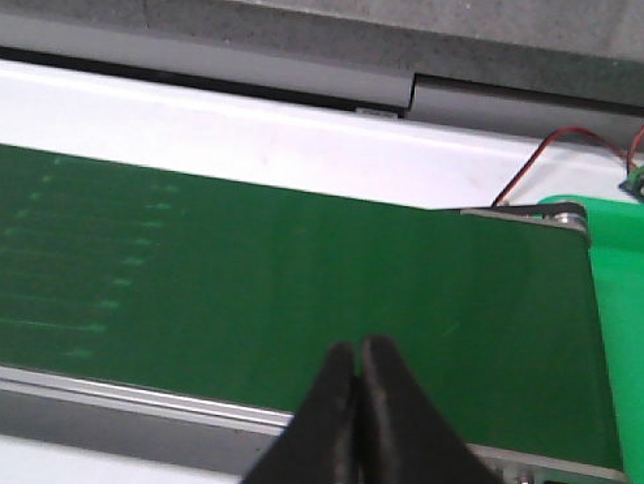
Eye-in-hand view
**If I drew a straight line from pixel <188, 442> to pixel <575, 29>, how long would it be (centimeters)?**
42.5 centimeters.

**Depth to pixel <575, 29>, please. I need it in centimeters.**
51.0 centimeters.

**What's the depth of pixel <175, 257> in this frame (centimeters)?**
35.7 centimeters.

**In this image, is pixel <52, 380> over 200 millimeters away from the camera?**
Yes.

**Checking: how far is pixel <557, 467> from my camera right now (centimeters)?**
28.1 centimeters.

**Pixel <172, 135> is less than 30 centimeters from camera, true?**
No.

